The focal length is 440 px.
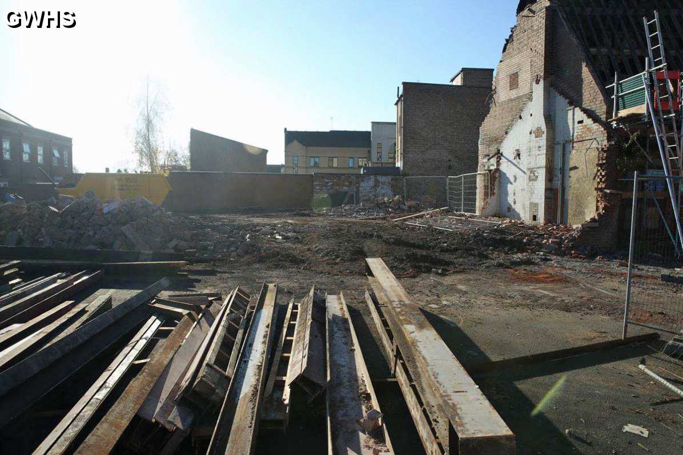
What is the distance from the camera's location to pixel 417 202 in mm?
26688

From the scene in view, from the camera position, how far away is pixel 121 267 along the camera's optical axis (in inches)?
356

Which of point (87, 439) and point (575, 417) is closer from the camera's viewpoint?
point (87, 439)

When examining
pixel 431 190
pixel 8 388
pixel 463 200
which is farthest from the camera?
pixel 431 190

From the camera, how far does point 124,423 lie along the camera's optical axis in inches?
118

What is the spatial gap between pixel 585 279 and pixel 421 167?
74.1 feet

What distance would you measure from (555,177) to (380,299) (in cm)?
1183

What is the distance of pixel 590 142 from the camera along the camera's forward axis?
13.4 m

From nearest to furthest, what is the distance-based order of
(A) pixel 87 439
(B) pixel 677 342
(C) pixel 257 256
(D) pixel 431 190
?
(A) pixel 87 439 < (B) pixel 677 342 < (C) pixel 257 256 < (D) pixel 431 190

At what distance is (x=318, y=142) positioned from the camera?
61.0 m

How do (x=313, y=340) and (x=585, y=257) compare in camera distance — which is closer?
(x=313, y=340)

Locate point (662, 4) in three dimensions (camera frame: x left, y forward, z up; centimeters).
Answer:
(-1129, 1541, 784)

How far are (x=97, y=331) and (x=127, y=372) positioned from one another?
954 mm

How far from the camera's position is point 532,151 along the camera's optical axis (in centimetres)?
1625

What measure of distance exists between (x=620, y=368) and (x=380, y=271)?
11.6 feet

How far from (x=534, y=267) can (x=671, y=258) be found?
3.43 meters

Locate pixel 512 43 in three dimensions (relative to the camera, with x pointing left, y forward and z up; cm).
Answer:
(-703, 1803, 757)

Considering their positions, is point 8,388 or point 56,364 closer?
point 8,388

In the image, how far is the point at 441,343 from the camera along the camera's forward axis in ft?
13.2

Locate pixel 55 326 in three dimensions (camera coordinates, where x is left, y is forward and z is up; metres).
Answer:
(3.11, 4.77, -1.08)

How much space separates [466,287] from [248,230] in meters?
8.93

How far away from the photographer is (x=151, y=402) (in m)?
3.32

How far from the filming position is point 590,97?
13578mm
